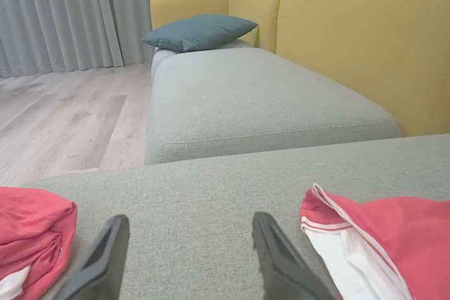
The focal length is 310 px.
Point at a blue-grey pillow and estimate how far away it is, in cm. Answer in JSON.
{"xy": [202, 32], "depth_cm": 158.7}
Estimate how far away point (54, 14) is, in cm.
325.4
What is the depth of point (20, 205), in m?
0.310
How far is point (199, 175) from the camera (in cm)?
42.9
